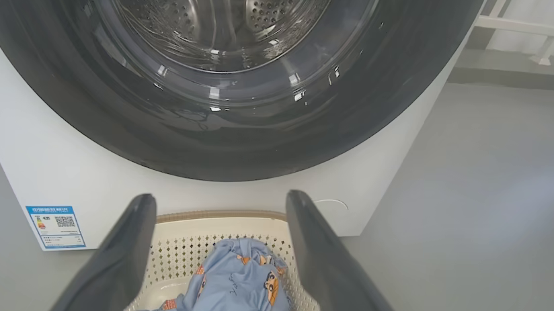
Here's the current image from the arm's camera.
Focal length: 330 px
### point <470, 124> vs point <2, 186>, which is further away
Format: JSON
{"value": "point <470, 124>"}

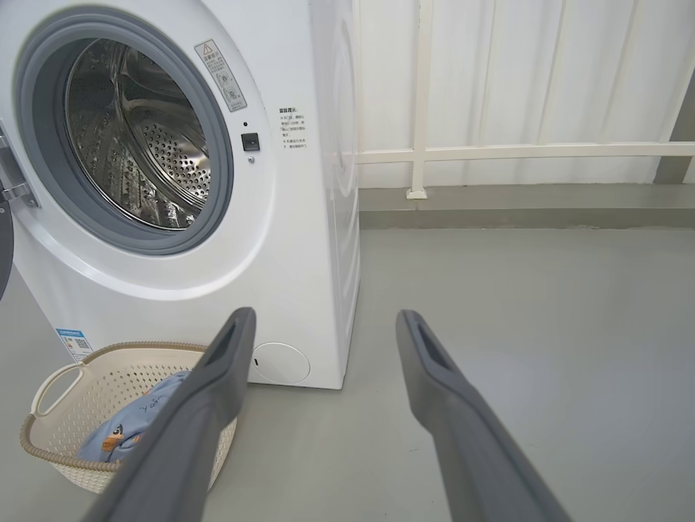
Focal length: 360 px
### point <565, 286> vs point <423, 245>, which is further away
Format: JSON
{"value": "point <423, 245>"}

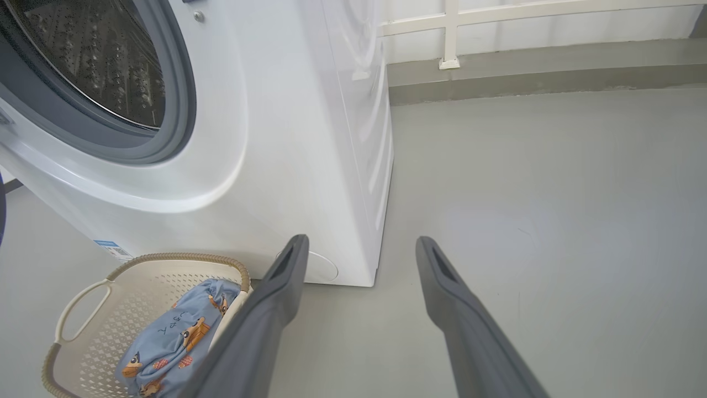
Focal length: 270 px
### point <369, 157> vs point <453, 74>, which is further away
Format: JSON
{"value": "point <453, 74>"}

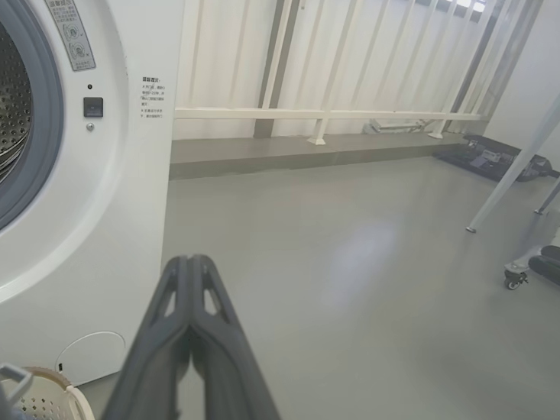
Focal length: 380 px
### point <538, 366> vs point <165, 112>, which is further away
Format: JSON
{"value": "point <538, 366>"}

